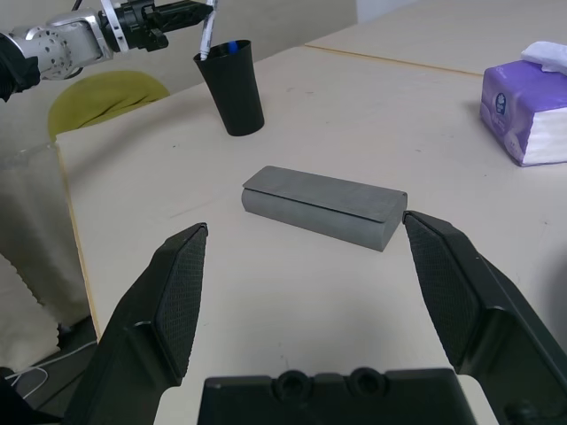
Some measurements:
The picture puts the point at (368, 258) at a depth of 291mm.
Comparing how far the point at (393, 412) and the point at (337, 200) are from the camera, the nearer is the point at (393, 412).
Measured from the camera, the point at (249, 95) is 474mm away.
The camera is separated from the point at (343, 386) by 61mm.
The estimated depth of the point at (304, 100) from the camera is 564mm.
